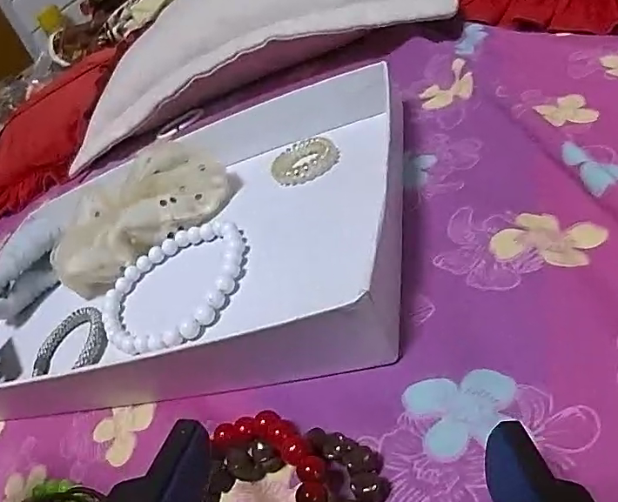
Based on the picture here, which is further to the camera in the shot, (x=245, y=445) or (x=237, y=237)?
(x=237, y=237)

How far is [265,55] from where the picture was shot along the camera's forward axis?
44.9cm

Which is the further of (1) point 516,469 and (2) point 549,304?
(2) point 549,304

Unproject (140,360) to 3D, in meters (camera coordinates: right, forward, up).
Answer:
(-0.065, 0.195, -0.041)

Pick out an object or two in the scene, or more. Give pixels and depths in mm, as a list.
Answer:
- tray [386,322]: 173 mm
- white pillow [264,17]: 436 mm

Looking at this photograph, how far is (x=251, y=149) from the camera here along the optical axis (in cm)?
36.4

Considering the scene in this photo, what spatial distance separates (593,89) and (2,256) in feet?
1.30

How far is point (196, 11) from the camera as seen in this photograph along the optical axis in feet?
1.59

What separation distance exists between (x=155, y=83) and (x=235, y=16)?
10.6 cm

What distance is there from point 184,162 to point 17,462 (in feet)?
0.67

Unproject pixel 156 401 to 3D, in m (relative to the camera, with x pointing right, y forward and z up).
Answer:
(-0.066, 0.218, -0.064)

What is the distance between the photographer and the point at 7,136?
654 mm

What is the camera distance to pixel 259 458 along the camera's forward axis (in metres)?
0.16

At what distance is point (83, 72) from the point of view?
63.5cm

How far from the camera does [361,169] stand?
290 mm

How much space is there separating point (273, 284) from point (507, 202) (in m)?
0.11

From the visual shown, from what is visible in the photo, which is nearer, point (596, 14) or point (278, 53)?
point (596, 14)

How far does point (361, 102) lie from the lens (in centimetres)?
33.1
